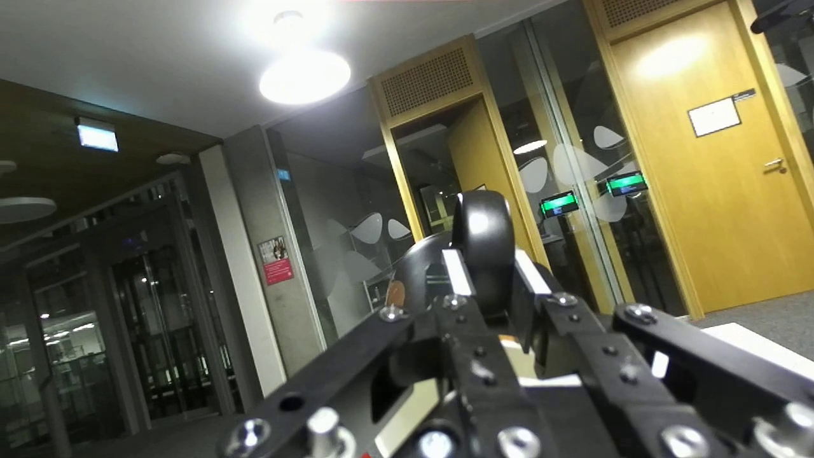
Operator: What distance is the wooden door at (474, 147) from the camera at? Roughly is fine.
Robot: 164 in
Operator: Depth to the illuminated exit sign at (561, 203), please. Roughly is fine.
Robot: 145 in
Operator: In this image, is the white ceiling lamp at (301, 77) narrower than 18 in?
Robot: No
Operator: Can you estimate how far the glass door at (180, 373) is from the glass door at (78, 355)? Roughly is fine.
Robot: 55 in
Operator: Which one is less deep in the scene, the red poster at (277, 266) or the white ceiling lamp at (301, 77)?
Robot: The white ceiling lamp
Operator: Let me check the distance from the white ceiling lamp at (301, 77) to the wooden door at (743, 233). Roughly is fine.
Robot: 137 in
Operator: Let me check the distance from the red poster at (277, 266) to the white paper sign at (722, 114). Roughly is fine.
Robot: 159 in
